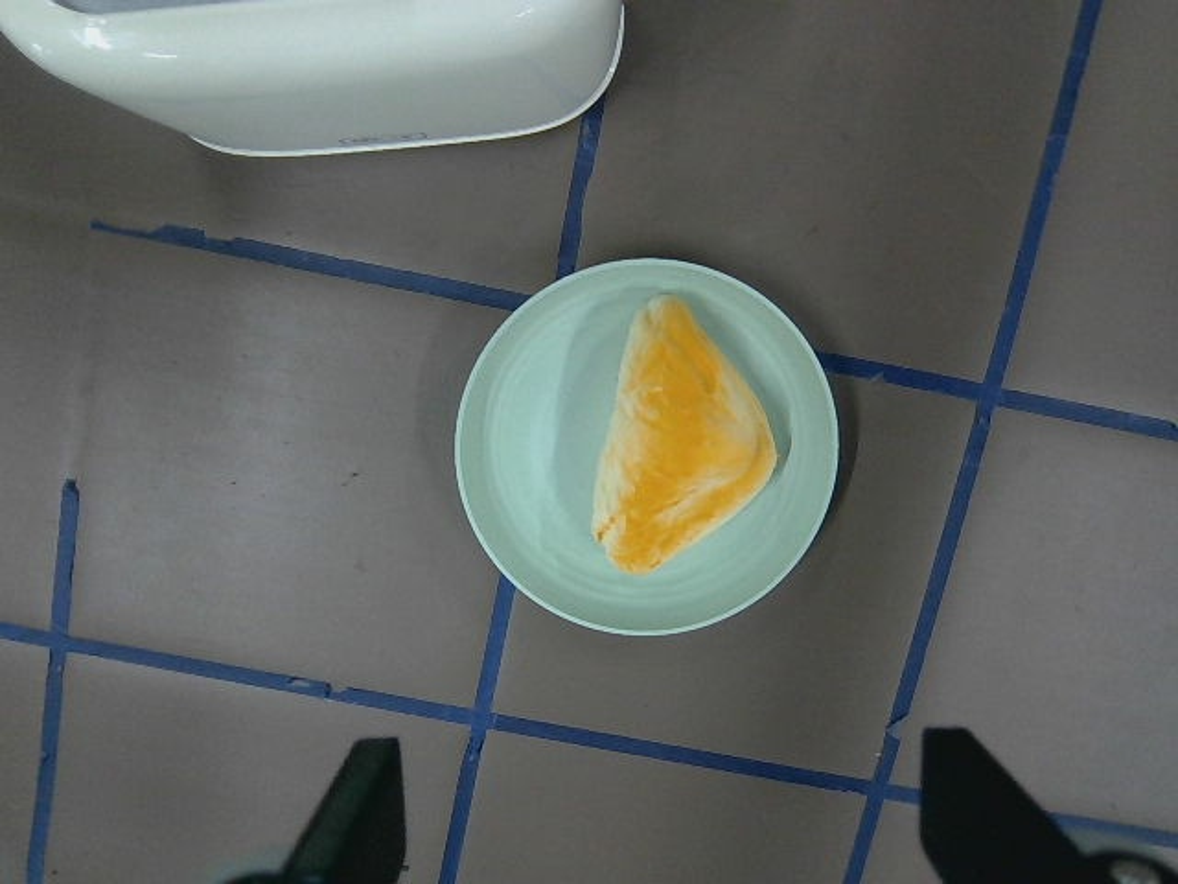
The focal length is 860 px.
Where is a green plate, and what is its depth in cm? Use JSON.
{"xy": [538, 400], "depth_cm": 45.6}
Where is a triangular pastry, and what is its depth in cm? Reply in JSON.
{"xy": [689, 452], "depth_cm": 41.8}
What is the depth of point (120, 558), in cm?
47.9
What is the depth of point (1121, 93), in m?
0.437
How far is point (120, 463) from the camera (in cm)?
47.0
